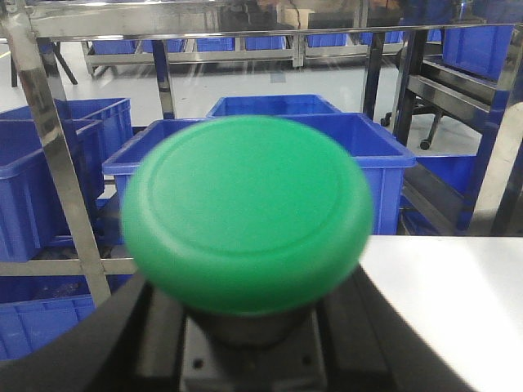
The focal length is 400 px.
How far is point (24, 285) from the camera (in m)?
1.18
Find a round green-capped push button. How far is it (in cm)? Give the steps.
Pixel: (246, 212)
Opposite edges: (122, 215), (372, 215)
Size in the image = 372 - 122 = 250 px
Actual size ≈ 4.9 cm
Depth = focal length * actual size / size in the image = 400 * 4.9 / 250 = 7.8 cm
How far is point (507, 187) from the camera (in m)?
0.64
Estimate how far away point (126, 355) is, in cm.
7.9
